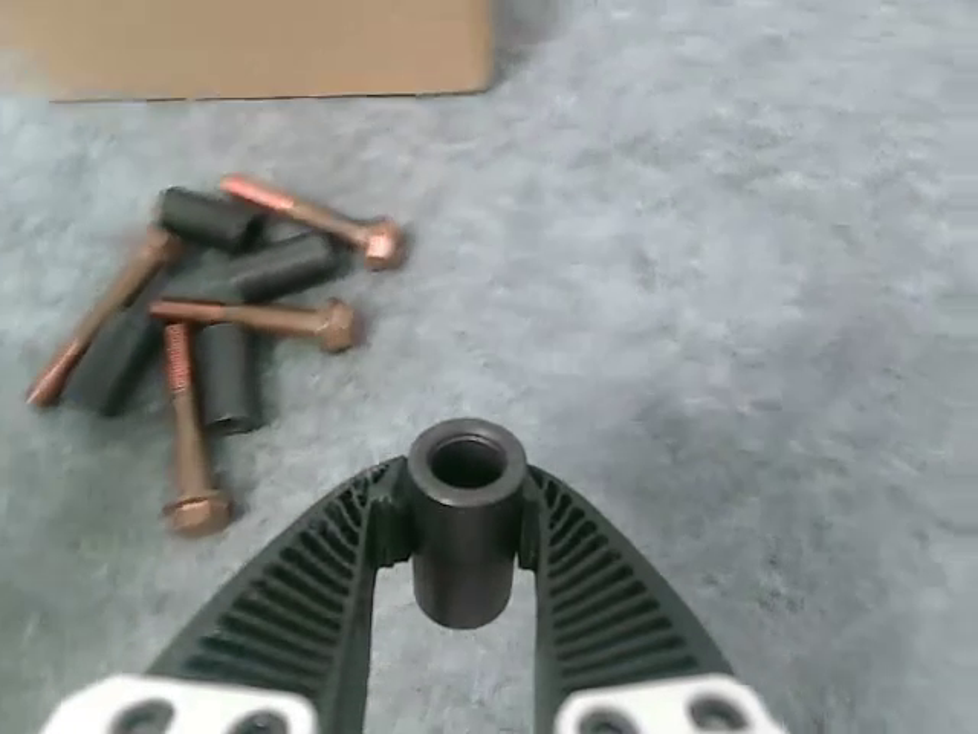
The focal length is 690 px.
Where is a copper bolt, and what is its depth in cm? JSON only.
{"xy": [158, 251], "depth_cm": 24.4}
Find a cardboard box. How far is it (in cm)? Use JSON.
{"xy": [66, 49], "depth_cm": 25.6}
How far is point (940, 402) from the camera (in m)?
0.232
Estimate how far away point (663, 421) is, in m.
0.232
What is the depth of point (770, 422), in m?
0.231
